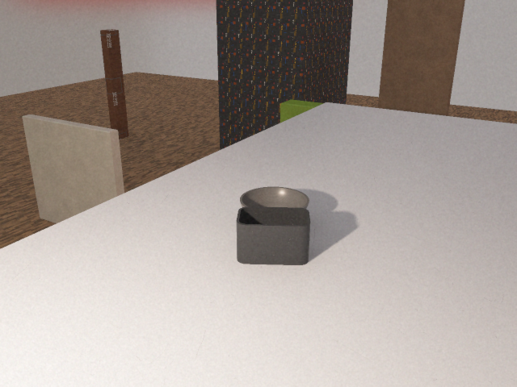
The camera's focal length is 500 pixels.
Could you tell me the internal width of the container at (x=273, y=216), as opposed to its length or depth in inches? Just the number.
1.9
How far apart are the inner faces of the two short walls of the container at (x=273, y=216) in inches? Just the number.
3.2
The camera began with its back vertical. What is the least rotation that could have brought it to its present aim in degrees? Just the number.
22
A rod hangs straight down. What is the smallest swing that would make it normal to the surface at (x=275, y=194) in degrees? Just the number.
62
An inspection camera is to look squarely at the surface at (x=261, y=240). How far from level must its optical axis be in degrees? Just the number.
0
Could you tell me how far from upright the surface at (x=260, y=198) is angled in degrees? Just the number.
33
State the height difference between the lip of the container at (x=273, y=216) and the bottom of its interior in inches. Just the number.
1.9
